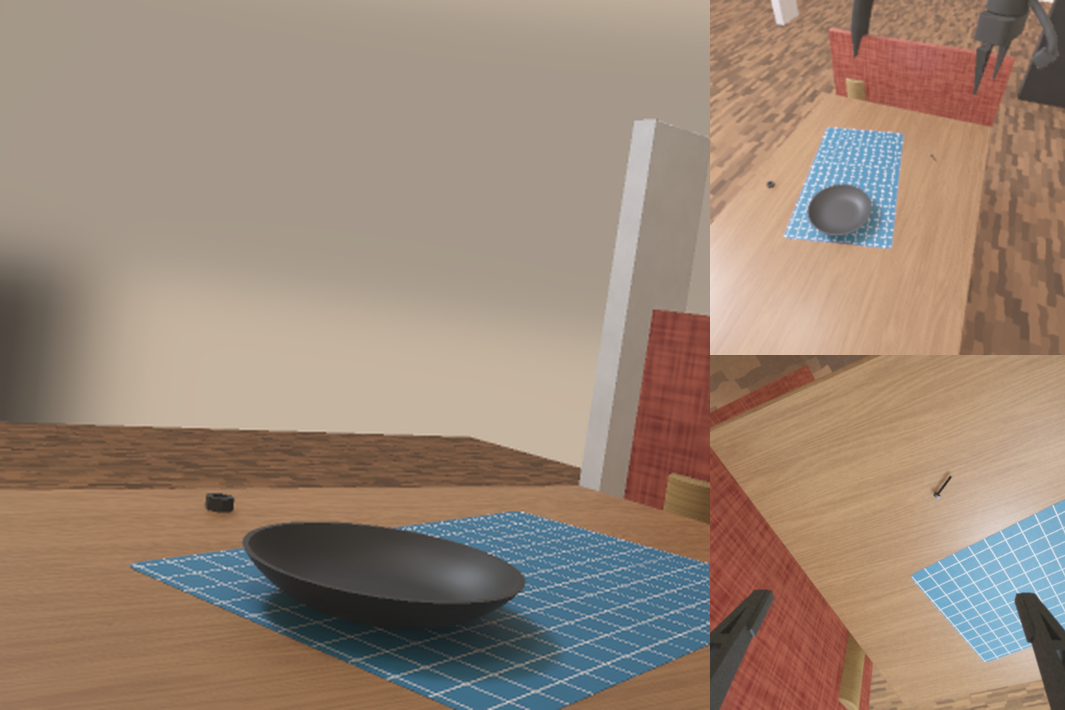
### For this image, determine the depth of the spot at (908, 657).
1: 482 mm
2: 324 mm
1: 482 mm

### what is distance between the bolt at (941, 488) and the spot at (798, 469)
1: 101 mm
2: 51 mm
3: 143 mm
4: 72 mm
3: 143 mm

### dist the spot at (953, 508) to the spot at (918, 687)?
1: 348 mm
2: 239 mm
1: 348 mm

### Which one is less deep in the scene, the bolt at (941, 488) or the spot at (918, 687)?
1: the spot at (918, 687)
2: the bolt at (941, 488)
2: the bolt at (941, 488)

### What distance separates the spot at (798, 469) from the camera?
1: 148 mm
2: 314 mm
2: 314 mm

